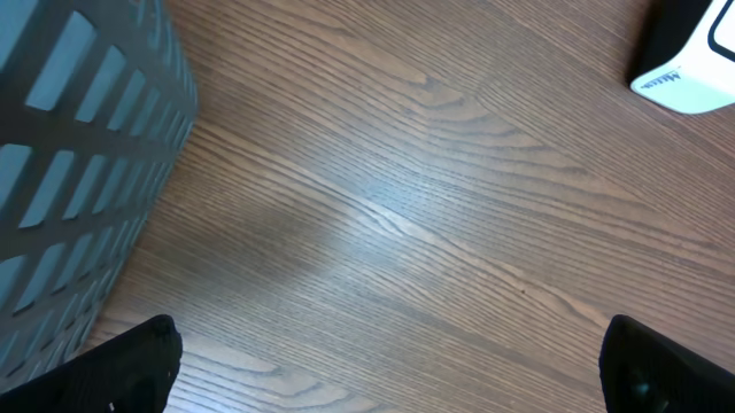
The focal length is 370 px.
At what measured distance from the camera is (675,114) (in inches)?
15.15

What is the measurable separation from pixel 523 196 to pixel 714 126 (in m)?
0.240

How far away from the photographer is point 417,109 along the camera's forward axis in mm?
331

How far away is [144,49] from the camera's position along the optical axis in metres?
0.151

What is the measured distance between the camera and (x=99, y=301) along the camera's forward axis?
0.798 feet

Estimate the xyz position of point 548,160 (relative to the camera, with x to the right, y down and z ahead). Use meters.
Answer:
(0.172, -0.046, 0.358)

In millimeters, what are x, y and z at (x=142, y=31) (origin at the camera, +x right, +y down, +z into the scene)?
(-88, -69, 144)

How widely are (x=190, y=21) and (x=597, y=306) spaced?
457 mm

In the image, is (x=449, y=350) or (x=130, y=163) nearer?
(x=130, y=163)

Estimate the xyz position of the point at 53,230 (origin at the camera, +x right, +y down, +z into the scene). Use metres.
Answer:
(-0.117, 0.008, 0.137)

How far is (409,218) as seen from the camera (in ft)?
1.095

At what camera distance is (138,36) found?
0.462ft

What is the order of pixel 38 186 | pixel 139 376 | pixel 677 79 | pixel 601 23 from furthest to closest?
pixel 601 23
pixel 677 79
pixel 38 186
pixel 139 376

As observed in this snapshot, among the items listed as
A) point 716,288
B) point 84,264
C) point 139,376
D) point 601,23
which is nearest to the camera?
point 139,376

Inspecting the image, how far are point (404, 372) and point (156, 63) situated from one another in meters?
0.304

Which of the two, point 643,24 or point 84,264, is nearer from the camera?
point 84,264

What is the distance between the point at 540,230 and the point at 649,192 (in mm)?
133

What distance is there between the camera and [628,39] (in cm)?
37.0

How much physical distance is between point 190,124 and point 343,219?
0.142 m

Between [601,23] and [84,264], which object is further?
[601,23]

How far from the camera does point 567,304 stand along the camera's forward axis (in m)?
0.369

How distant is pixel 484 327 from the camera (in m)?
0.353

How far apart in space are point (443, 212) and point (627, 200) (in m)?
0.200
